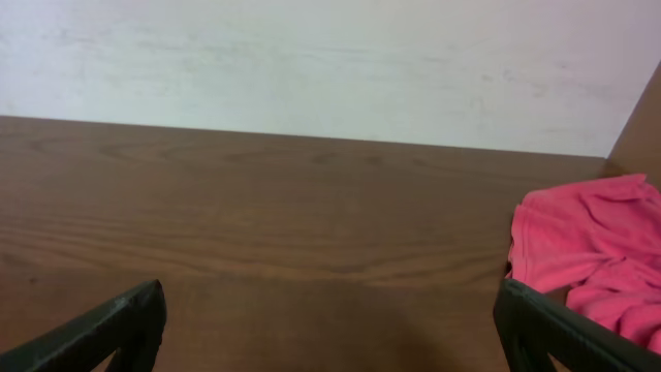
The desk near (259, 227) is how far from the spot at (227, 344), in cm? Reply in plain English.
Approximately 14.4 centimetres.

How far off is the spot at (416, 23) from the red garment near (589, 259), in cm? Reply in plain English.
My estimate is 39.7 centimetres.

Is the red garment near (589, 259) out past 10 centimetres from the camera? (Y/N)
Y

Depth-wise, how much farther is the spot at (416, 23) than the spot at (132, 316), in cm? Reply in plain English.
My estimate is 44.0 centimetres.

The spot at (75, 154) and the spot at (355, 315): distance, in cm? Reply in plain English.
Best guess: 47.9 centimetres.

